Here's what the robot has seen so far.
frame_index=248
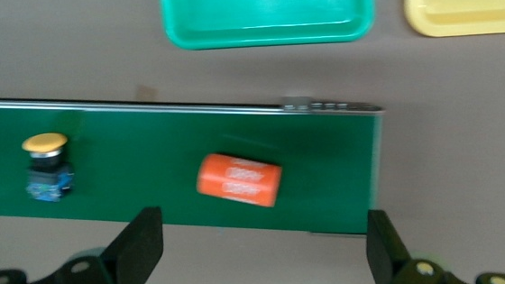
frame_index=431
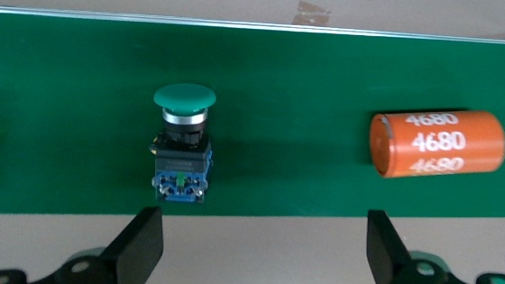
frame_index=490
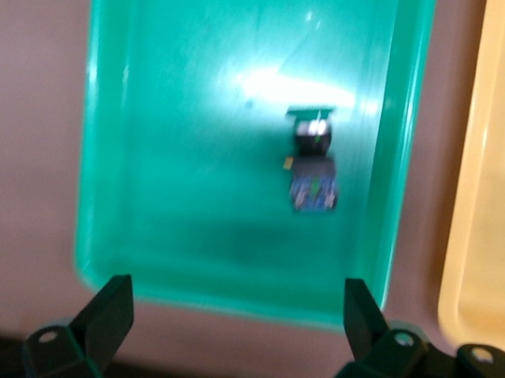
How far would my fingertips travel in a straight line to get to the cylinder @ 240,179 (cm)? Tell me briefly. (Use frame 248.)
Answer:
Straight-line range from the fingertips to the cylinder @ 240,179: 23.4 centimetres.
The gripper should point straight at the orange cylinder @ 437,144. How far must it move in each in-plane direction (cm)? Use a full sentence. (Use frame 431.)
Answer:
The horizontal and vertical correction to target the orange cylinder @ 437,144 is 11.1 centimetres to the right and 1.5 centimetres up.
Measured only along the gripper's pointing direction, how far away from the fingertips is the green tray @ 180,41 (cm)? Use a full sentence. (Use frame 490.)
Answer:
Along where the gripper points, the separation between its tips and the green tray @ 180,41 is 14.6 centimetres.
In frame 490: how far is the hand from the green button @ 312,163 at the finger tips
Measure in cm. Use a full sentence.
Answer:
The straight-line distance between the gripper tips and the green button @ 312,163 is 12.4 centimetres.
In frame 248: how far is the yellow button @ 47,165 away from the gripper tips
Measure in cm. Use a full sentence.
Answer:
The separation between the fingertips and the yellow button @ 47,165 measures 37.0 centimetres.
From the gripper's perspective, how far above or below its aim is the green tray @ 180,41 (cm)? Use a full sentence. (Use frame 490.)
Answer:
To line the gripper up with the green tray @ 180,41 in its own frame, it must move 13.6 centimetres up.
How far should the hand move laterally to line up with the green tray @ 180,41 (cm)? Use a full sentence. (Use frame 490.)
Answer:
Compared with the fingertips, the green tray @ 180,41 sits off to the side by 5.7 centimetres to the left.
